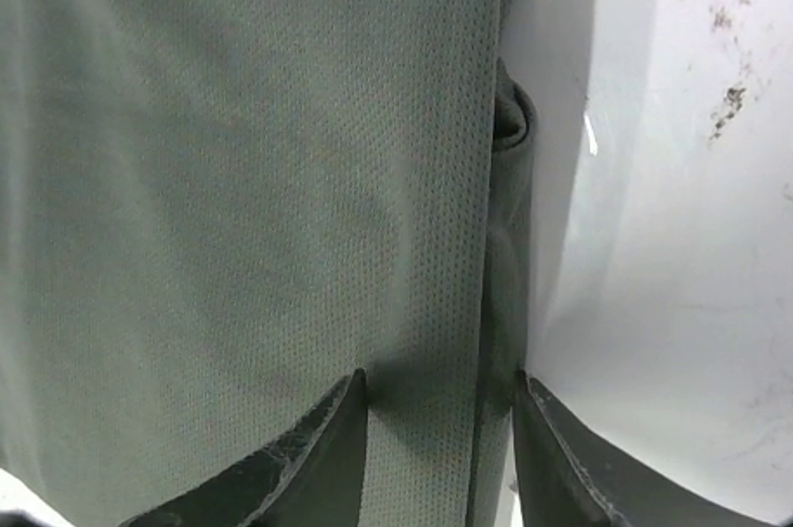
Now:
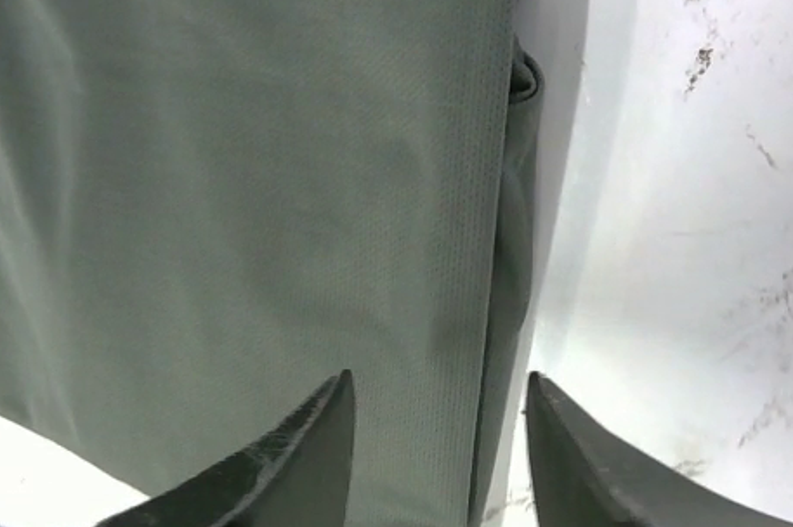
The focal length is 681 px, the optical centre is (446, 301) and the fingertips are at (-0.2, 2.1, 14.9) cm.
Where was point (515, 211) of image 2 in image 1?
[506, 270]
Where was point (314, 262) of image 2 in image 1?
[281, 329]
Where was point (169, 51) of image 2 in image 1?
[118, 83]
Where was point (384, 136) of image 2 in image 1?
[352, 188]
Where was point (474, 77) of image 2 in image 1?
[449, 127]
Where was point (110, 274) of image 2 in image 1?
[63, 323]
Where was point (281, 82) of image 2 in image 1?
[239, 122]
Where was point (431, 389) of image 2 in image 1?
[414, 477]
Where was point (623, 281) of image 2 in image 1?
[632, 357]
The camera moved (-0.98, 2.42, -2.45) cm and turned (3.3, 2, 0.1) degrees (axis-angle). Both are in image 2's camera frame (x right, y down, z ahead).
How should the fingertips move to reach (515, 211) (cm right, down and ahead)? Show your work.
Same point in image 1: (506, 270)
Lens distortion: small
Without the rotation = (506, 270) rotated by (-3.3, -2, -0.1) degrees = (482, 309)
Shift in y = 309 - 211 = 98 px
Pixels from centre = 309 - 301 = 8 px
Depth = (focal length * move down - pixels from centre * move ahead) / shift = (681 * 2.42 - 8 * (-2.45)) / 98 = (1648.02 - (-19.6)) / 98 = 1667.62 / 98 = 17.0 cm
Right of the camera = (x - centre x) * depth / focal length = (515 - 446) * 17.0 / 681 = 1.7 cm
Down from the camera = (y - centre y) * depth / focal length = (211 - 301) * 17.0 / 681 = -2.2 cm
Offset = (right, down, depth) - fingertips = (1.7, -2.2, 17.0) - (-0.2, 2.1, 14.9) = (1.9, -4.3, 2.1) cm
Would closing now pinch that exact spot? no
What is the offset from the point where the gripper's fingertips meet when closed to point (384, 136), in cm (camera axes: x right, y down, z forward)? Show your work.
Same point in image 1: (352, 188)
Lens distortion: small
Without the rotation = (352, 188) rotated by (-3.3, -2, -0.1) degrees = (328, 228)
Shift in y = 228 - 136 = 92 px
Pixels from centre = 228 - 301 = -73 px
Depth = (focal length * move down - pixels from centre * move ahead) / shift = (681 * 2.42 - (-73) * (-2.45)) / 92 = (1648.02 - 178.85) / 92 = 1469.17 / 92 = 16.0 cm
Right of the camera = (x - centre x) * depth / focal length = (384 - 446) * 16.0 / 681 = -1.5 cm
Down from the camera = (y - centre y) * depth / focal length = (136 - 301) * 16.0 / 681 = -3.9 cm
Offset = (right, down, depth) - fingertips = (-1.5, -3.9, 16.0) - (-0.2, 2.1, 14.9) = (-1.3, -6.0, 1.1) cm
Would closing now pinch that exact spot? no
